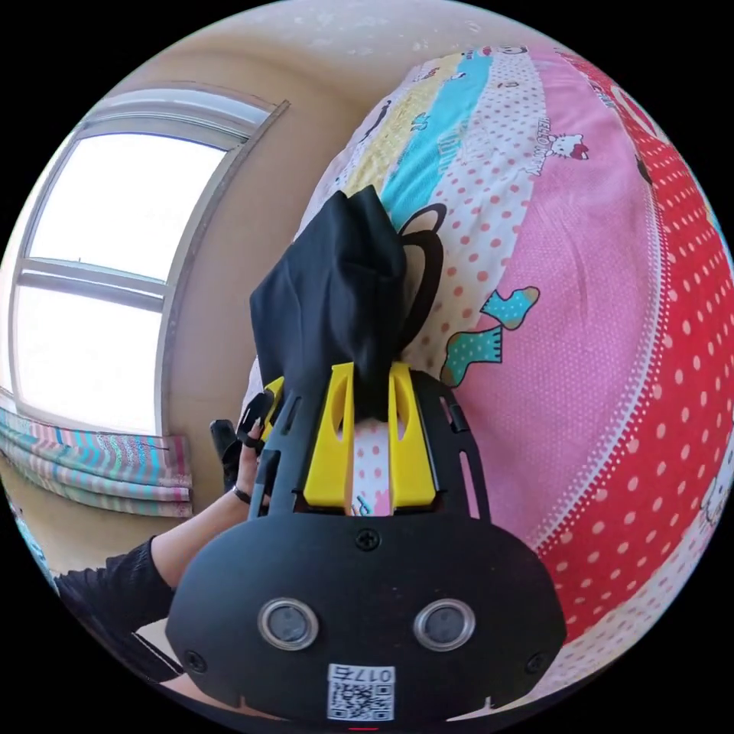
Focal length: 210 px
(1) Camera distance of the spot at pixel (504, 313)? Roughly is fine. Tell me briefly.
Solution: The distance from the camera to the spot at pixel (504, 313) is 4 inches.
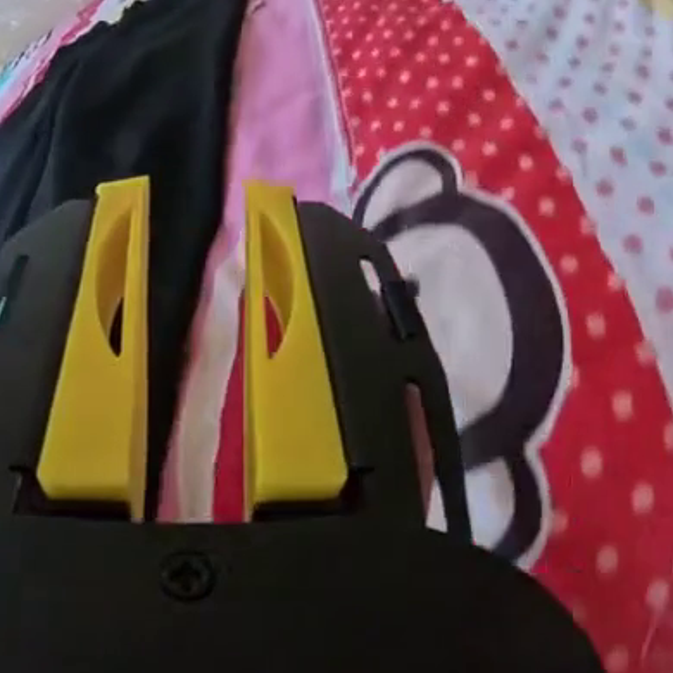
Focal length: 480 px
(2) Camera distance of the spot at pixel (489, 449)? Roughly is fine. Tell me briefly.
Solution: The distance from the camera to the spot at pixel (489, 449) is 7 inches.
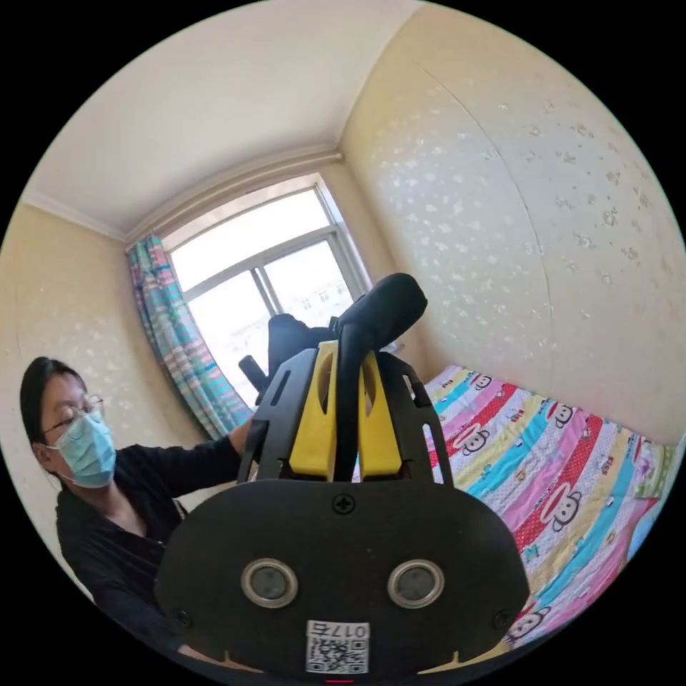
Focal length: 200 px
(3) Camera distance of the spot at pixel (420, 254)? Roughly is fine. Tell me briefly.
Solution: The distance from the camera to the spot at pixel (420, 254) is 59 inches.
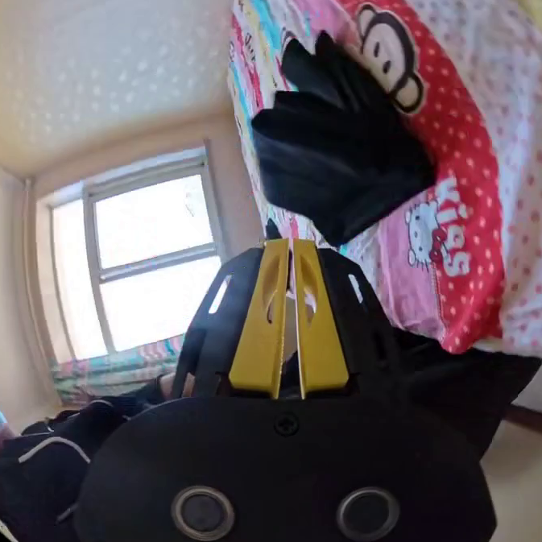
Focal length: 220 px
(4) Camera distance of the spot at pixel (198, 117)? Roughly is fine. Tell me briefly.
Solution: The distance from the camera to the spot at pixel (198, 117) is 74 inches.
